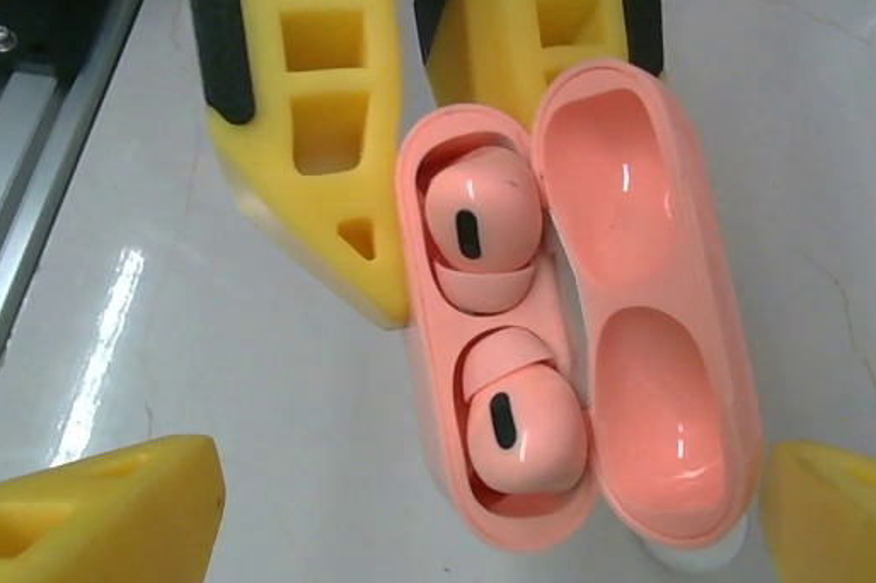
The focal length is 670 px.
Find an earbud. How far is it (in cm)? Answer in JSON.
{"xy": [525, 421], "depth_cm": 8.0}
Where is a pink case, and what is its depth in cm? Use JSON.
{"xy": [612, 152], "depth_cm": 8.5}
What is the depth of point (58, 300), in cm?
29.4
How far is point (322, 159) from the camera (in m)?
0.096
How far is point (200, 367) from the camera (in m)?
0.293
